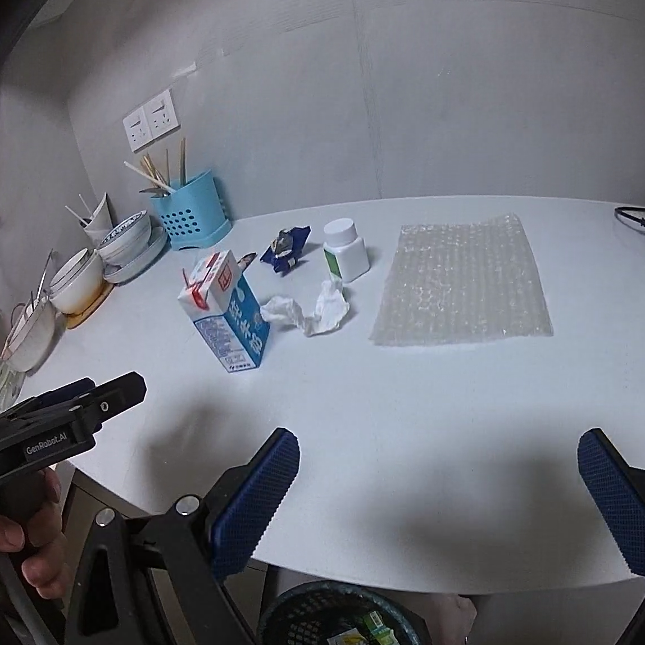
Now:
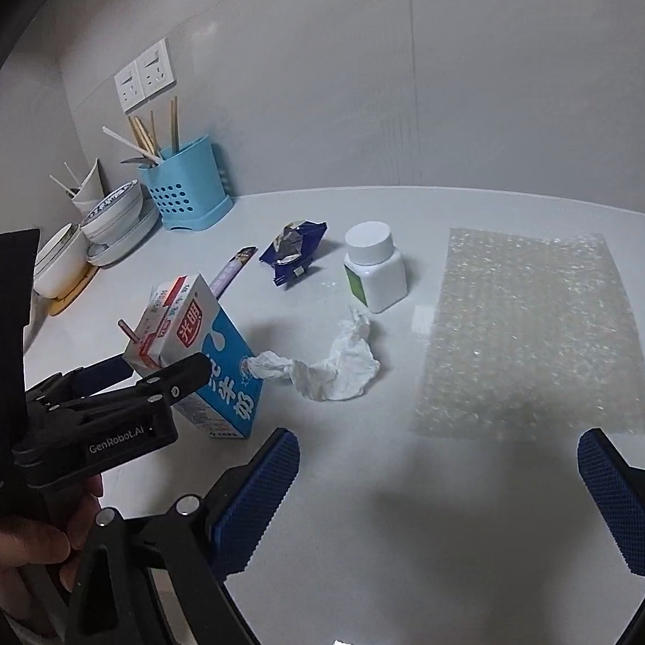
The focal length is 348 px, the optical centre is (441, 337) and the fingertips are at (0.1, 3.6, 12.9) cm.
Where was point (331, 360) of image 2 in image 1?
[317, 309]
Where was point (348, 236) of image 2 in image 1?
[325, 228]
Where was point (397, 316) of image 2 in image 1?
[362, 283]
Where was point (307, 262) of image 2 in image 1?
[297, 255]
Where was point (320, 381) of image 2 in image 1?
[310, 322]
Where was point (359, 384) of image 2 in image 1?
[336, 320]
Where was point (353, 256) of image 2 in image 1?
[329, 242]
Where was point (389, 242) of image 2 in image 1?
[353, 230]
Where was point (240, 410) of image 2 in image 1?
[253, 346]
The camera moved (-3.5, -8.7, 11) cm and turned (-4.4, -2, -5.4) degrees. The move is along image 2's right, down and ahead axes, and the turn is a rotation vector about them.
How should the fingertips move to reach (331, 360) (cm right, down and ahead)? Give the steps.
Same point in image 1: (317, 309)
Lens distortion: small
With the camera's turn undone = (317, 309) rotated by (4.4, 2, 5.4) degrees = (334, 271)
Disparity in y = 271 − 360 = -89 px
Pixels from centre = 271 − 337 = -66 px
Depth = (focal length × move down − pixels from centre × move ahead) ÷ disparity = (348 × (-8.7) − (-66) × 11) ÷ (-89) = (-3027.6 − (-726)) ÷ (-89) = -2301.6 ÷ (-89) = 25.9 cm
Right of the camera ≈ -8.5 cm
Down from the camera ≈ 1.8 cm
From the fingertips = (right, down, depth) − fingertips = (-8.5, 1.8, 25.9) − (0.1, 3.6, 12.9) = (-8.6, -1.8, 13.0) cm
Between the fingers? no
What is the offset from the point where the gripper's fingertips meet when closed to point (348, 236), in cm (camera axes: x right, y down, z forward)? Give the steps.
Same point in image 1: (325, 228)
Lens distortion: too large to triangulate
Depth by eye ≈ 26.0 cm
Right of the camera ≈ -7.4 cm
Down from the camera ≈ -8.0 cm
From the fingertips = (right, down, depth) − fingertips = (-7.4, -8.0, 26.0) − (0.1, 3.6, 12.9) = (-7.5, -11.6, 13.1) cm
Between the fingers? no
